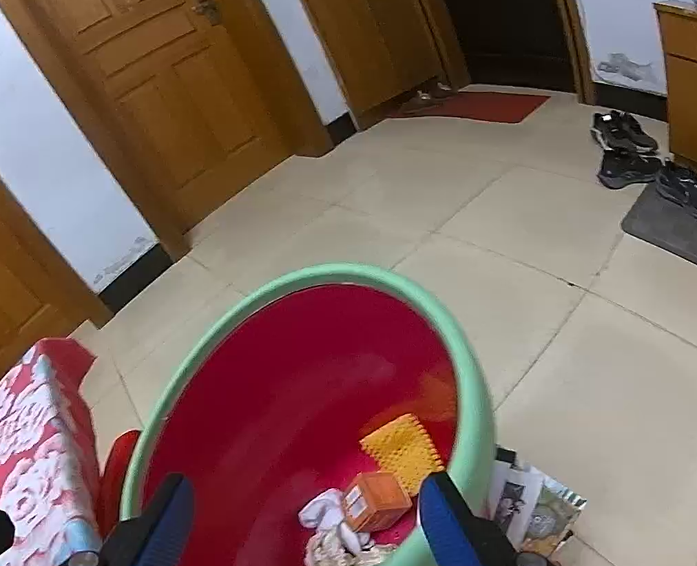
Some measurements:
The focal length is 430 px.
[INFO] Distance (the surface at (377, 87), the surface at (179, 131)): 105.6 cm.
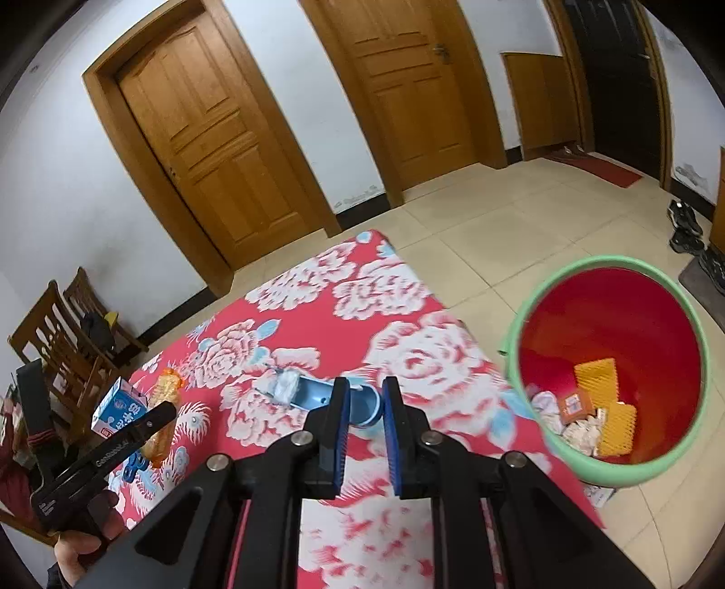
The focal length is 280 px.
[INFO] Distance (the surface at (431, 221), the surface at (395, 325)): 133.9 cm.
